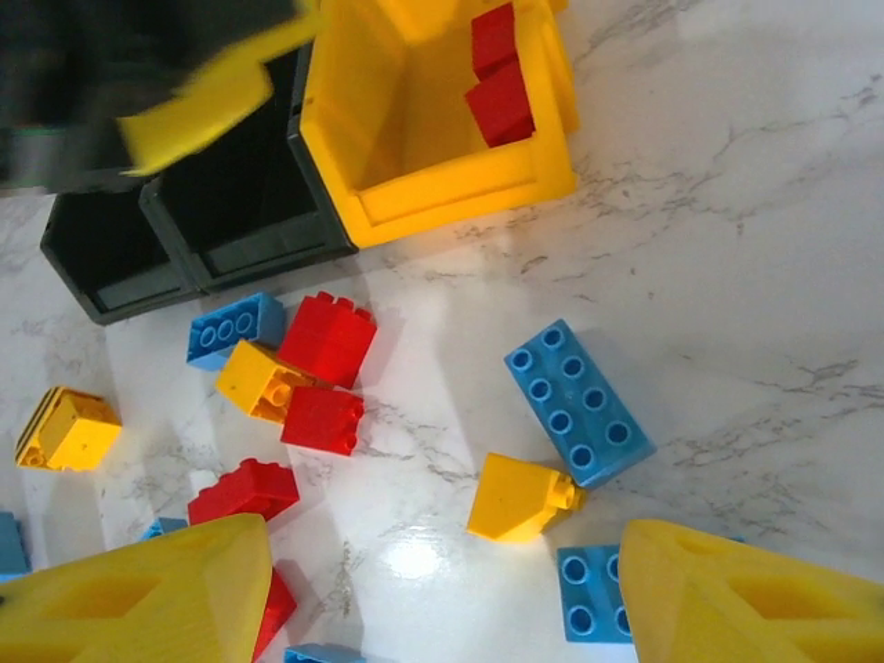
Which direction, right or left, would the red cube-shaped brick at pixel (263, 489) need to go to end up on the other side of the long blue brick at pixel (584, 417) as seen by the camera?
Answer: right
Suppose the red cube-shaped brick at pixel (263, 489) and the long blue brick at pixel (584, 417) swapped spots. In the image, which side of the red cube-shaped brick at pixel (263, 489) would the long blue brick at pixel (584, 417) then be on: right or left?
Answer: left
